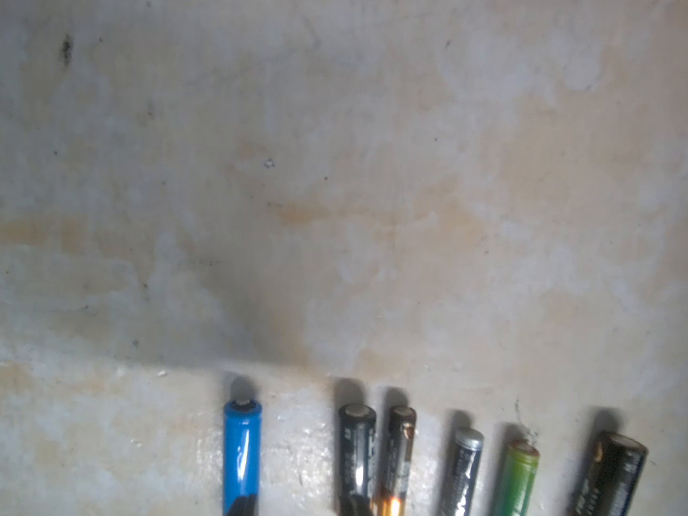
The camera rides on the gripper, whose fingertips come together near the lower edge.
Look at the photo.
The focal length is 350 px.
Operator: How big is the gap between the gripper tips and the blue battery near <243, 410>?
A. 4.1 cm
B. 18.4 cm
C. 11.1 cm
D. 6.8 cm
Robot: A.
